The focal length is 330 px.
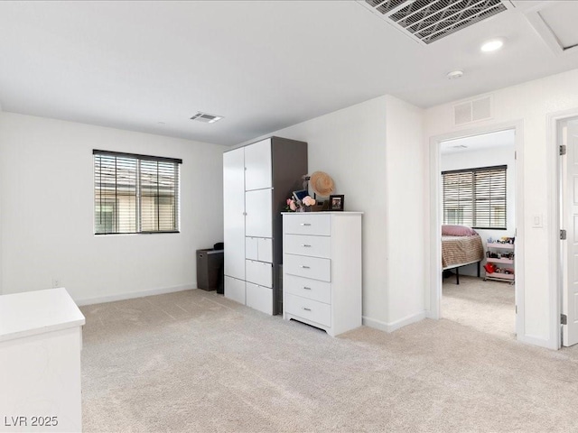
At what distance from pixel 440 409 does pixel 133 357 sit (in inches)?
92.2

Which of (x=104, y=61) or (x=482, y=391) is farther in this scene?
(x=104, y=61)

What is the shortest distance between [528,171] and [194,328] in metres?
3.59

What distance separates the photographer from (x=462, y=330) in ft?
11.0

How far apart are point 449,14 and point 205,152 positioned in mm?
4300

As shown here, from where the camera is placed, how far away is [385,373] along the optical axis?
2.45m

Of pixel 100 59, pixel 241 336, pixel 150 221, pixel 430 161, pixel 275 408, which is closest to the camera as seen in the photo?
pixel 275 408

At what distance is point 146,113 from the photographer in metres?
3.99

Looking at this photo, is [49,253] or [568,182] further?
[49,253]

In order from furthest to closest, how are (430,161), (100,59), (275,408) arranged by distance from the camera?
(430,161) → (100,59) → (275,408)

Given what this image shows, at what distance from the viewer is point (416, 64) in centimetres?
274

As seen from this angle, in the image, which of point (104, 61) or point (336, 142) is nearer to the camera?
point (104, 61)

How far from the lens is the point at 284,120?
14.3ft

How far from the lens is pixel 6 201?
12.9ft

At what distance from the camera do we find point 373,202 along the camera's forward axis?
3539mm

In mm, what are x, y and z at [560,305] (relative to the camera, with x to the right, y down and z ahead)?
(2399, 786, 2922)

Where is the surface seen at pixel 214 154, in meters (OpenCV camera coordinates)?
(-1.29, -1.07, 5.71)

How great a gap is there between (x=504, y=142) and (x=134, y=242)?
6463 millimetres

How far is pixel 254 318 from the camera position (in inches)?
150

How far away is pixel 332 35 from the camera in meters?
2.28

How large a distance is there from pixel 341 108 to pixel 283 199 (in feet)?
4.21

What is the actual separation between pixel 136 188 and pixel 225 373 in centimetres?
344

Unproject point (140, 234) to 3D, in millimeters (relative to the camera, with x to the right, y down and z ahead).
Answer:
(-2208, 262, 4914)
